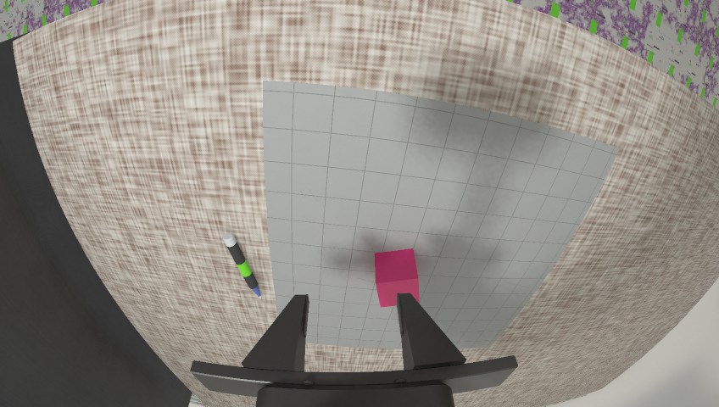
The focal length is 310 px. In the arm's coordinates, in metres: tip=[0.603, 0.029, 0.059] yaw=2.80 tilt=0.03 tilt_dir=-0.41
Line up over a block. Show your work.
Block: at (396, 275)
Spot straight below the gripper: (356, 172)
Error right in the picture ≈ 0.036 m
Error up in the picture ≈ -0.087 m
Picture right, in the arm's axes = (cos(yaw), sin(yaw)) = (cos(2.80), sin(2.80)) = (-0.942, 0.335)
Picture up, in the arm's axes = (-sin(yaw), cos(yaw)) = (-0.335, -0.942)
Move = error right × picture right + error up × picture up = 0.036 × (-0.942, 0.335) + (-0.087) × (-0.335, -0.942) = (-0.005, 0.094) m
Goal = tip + move = (0.603, 0.029) + (-0.005, 0.094) = (0.598, 0.123) m
Distance to move = √((-0.005)² + 0.094²) = 0.094 m
Already lined up (within 0.02 m)? 0.094 ≥ 0.02, so no
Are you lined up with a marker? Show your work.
Marker: at (241, 262)
Spot straight below the gripper: (356, 172)
Error right in the picture ≈ -0.116 m
Error up in the picture ≈ -0.098 m
Picture right, in the arm's axes = (cos(yaw), sin(yaw)) = (cos(2.80), sin(2.80)) = (-0.942, 0.335)
Picture up, in the arm's axes = (-sin(yaw), cos(yaw)) = (-0.335, -0.942)
Move = error right × picture right + error up × picture up = -0.116 × (-0.942, 0.335) + (-0.098) × (-0.335, -0.942) = (0.142, 0.053) m
Goal = tip + move = (0.603, 0.029) + (0.142, 0.053) = (0.745, 0.082) m
Distance to move = √(0.142² + 0.053²) = 0.152 m
Lined up (within 0.02 m)? 0.152 ≥ 0.02, so no
